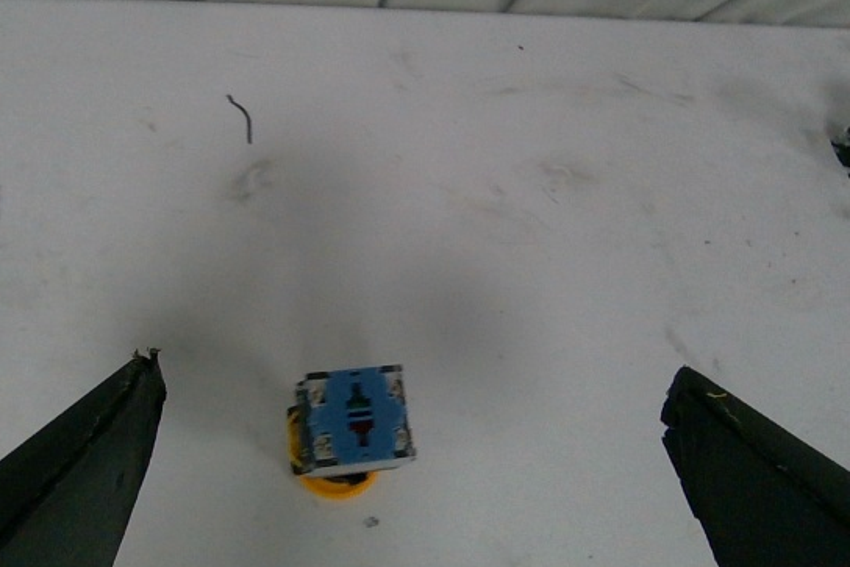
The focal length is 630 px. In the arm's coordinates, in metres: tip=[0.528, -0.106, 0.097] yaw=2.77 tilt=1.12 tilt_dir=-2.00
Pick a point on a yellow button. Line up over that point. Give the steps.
Yellow button: at (355, 424)
Spot straight below the gripper: (310, 528)
Offset right in the image: about 0.005 m
Offset up in the image: about 0.019 m
Image right, in the arm's axes = (cos(yaw), sin(yaw)) = (cos(2.77), sin(2.77)) = (-0.932, 0.363)
Image up, in the arm's axes = (-sin(yaw), cos(yaw)) = (-0.363, -0.932)
Move = offset right * image right + offset up * image up = 0.005 * (-0.932, 0.363) + 0.019 * (-0.363, -0.932) = (-0.012, -0.016) m
Target = tip + move = (0.528, -0.106) + (-0.012, -0.016) = (0.516, -0.122) m
Distance to move = sqrt((-0.012)^2 + (-0.016)^2) = 0.02000 m
Lined up to begin with (within 0.02 m)? 0.02000 >= 0.02, so no
